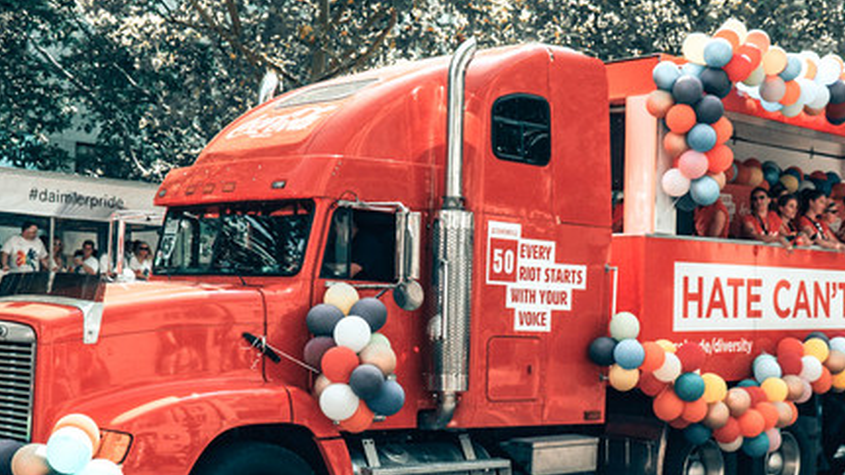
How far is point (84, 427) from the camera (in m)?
6.18
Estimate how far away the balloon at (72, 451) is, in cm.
605.9
